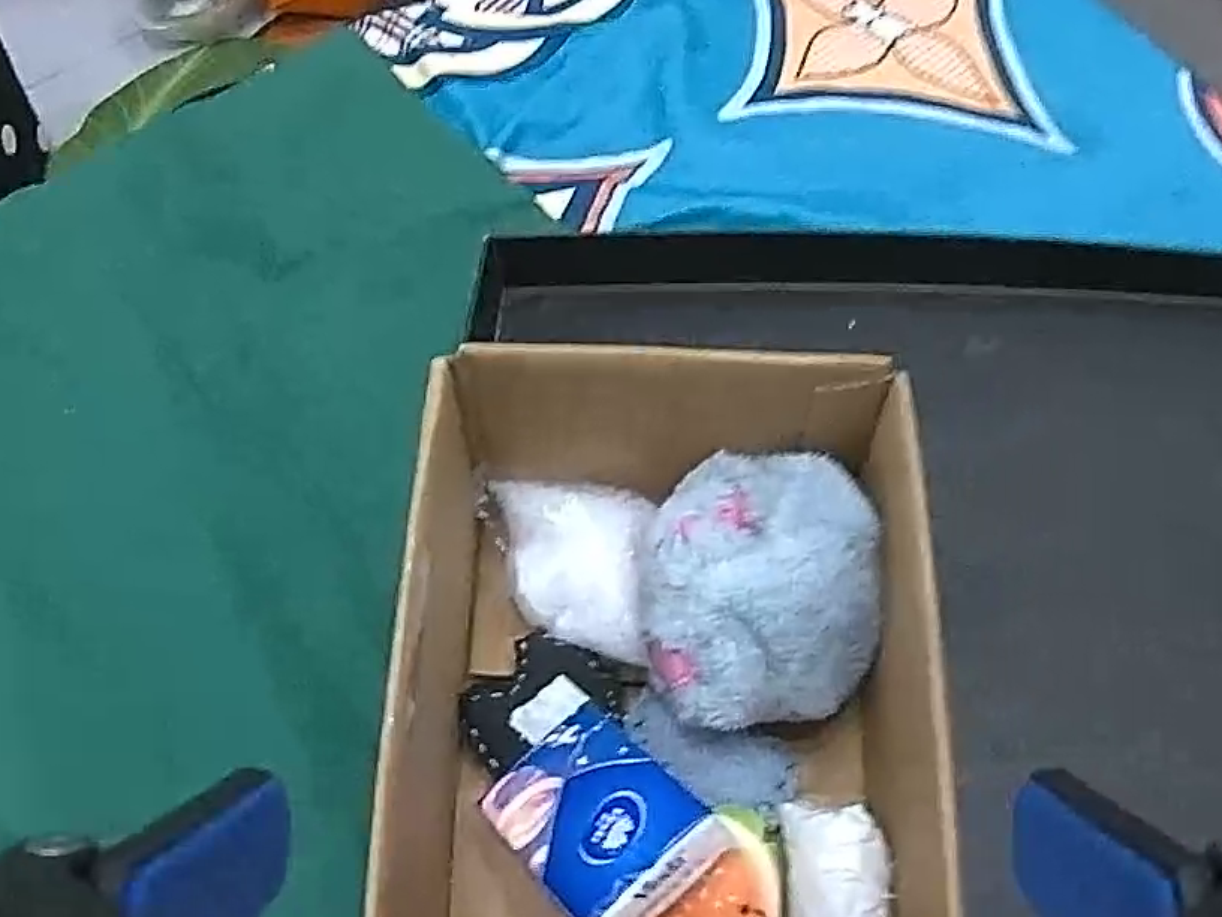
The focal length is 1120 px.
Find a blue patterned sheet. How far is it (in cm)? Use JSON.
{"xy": [815, 51], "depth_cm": 57.5}
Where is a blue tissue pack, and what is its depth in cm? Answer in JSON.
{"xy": [590, 809], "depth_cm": 31.7}
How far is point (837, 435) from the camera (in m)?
0.371
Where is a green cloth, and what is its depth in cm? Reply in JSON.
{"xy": [57, 519], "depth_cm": 43.7}
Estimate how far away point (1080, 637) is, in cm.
40.2
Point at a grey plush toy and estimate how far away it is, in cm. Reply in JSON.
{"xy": [764, 546], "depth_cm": 33.8}
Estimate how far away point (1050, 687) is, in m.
0.394
